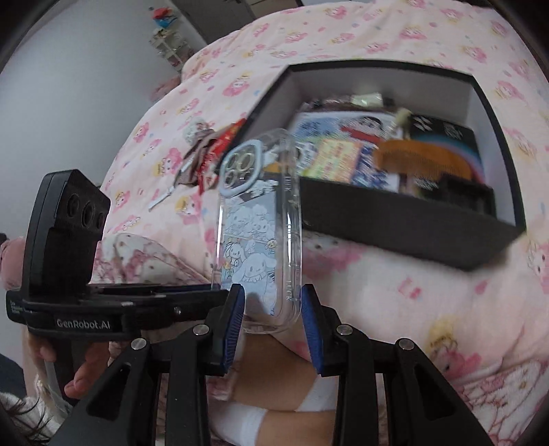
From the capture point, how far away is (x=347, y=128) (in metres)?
0.241

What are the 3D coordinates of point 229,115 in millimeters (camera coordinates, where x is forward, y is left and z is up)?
(443, 103, 287)

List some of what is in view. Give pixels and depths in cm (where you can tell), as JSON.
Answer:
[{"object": "pink cartoon-print bedspread", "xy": [395, 285], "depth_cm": 17.8}, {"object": "orange comb", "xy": [422, 161], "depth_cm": 17.4}, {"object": "white-strapped band", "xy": [165, 196]}, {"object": "black box", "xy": [405, 223], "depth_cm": 14.4}, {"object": "case", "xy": [257, 233], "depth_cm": 15.2}]

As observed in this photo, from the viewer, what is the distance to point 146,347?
6.2cm

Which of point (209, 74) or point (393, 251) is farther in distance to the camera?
point (209, 74)

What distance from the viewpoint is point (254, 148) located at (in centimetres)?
18.2

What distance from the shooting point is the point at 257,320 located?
0.129m

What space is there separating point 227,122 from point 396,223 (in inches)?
16.79

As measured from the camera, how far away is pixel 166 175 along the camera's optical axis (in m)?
0.459

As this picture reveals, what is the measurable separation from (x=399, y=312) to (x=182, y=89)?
35.72 inches

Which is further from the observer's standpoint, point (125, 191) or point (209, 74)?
point (209, 74)

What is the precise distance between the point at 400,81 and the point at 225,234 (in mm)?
311

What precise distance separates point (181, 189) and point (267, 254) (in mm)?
338

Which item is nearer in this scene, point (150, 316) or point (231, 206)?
point (150, 316)

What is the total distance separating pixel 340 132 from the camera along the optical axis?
245 mm

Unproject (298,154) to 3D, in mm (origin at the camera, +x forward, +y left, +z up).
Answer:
(255, -34, 101)

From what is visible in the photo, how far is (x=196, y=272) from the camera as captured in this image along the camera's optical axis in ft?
0.921

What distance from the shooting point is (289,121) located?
29.7cm
